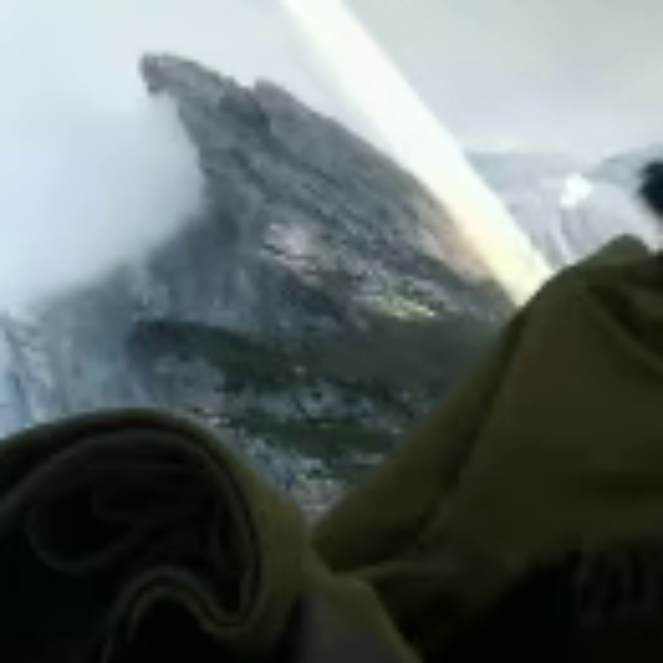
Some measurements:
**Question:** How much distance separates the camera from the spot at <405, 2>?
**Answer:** 33.3 inches

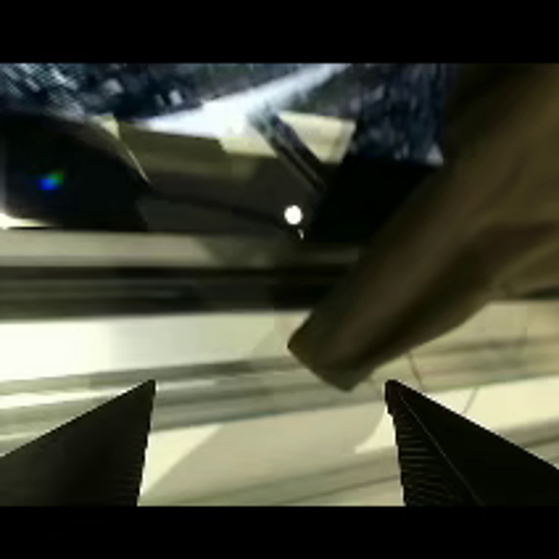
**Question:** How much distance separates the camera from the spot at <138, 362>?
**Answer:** 10.3 inches

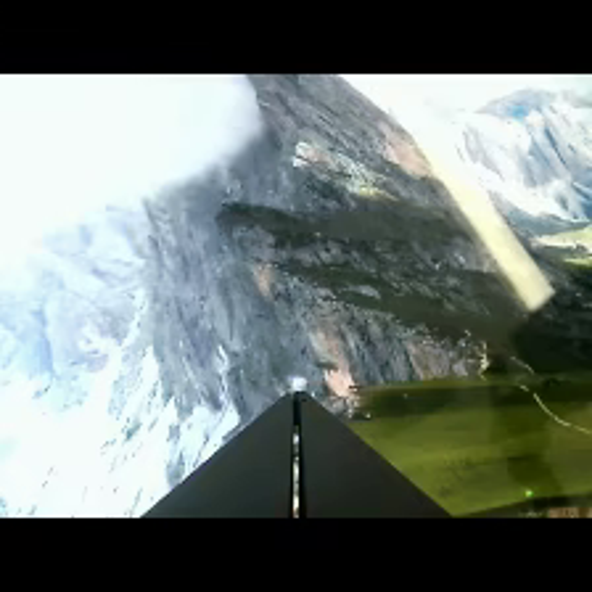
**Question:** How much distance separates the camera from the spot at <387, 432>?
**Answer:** 19.6 inches

